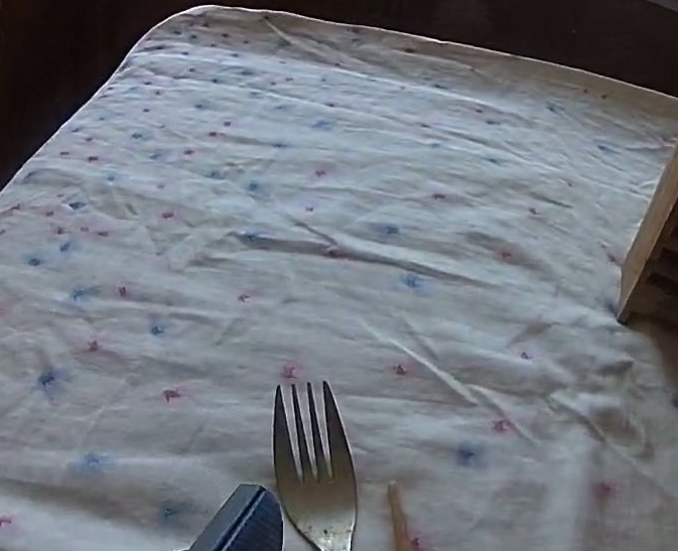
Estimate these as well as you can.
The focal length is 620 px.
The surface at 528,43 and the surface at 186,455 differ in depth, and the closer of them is the surface at 186,455.
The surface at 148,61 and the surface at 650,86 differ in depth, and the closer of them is the surface at 148,61.
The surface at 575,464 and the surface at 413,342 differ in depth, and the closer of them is the surface at 575,464.
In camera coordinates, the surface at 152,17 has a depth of 1260 millimetres.
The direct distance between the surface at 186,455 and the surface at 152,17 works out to 1281 millimetres.
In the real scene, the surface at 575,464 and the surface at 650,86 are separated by 1206 millimetres, point to point.
